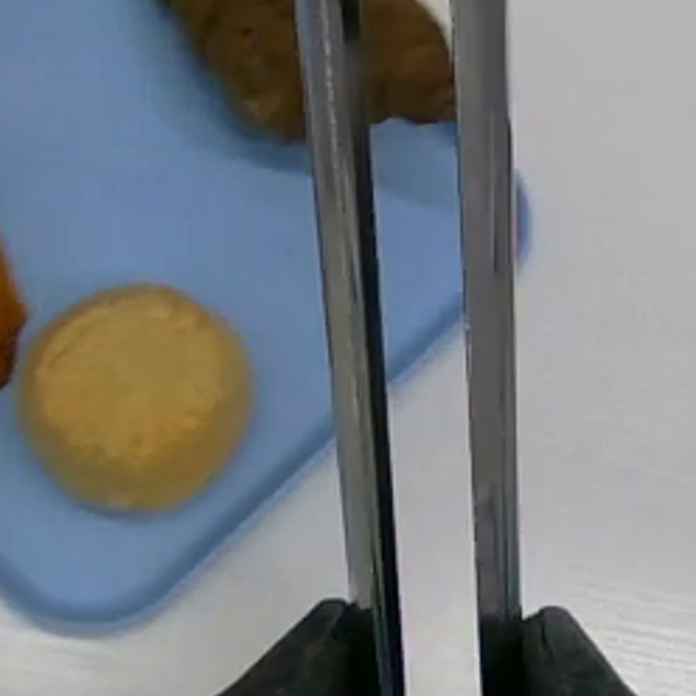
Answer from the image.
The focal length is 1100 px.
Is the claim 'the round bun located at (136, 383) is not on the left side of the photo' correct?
No.
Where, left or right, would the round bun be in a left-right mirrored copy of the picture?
Right.
